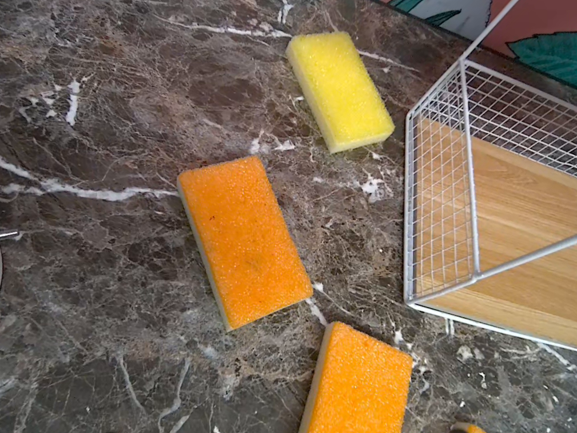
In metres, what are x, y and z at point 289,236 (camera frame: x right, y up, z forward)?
(0.000, -0.015, 0.301)

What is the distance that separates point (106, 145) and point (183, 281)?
11.9cm

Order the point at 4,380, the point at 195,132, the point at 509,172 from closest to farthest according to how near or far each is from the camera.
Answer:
the point at 4,380, the point at 195,132, the point at 509,172

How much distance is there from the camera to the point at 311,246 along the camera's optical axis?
0.328 meters

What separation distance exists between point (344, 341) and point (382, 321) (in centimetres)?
5.5

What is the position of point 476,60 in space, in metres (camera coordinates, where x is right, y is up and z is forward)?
(0.237, 0.183, 0.500)

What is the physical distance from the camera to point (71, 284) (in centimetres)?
25.7

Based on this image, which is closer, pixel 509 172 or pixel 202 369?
pixel 202 369

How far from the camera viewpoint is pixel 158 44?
353 mm

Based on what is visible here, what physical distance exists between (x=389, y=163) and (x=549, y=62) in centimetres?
37.2

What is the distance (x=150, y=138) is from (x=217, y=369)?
0.179m

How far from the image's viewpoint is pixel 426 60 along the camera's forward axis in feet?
1.548

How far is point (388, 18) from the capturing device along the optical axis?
477 mm

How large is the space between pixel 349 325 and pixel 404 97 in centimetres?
26.2

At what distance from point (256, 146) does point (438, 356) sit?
0.766 feet

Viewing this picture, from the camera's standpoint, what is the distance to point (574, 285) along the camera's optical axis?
1.304ft

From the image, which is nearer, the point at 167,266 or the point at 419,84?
the point at 167,266

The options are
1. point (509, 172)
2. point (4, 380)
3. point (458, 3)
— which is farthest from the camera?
point (458, 3)

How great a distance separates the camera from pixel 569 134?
0.489 metres

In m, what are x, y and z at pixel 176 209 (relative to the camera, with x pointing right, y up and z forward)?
(-0.088, 0.005, 0.301)

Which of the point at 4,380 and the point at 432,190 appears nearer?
the point at 4,380

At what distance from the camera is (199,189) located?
0.955 feet

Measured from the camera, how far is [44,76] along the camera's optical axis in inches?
12.04
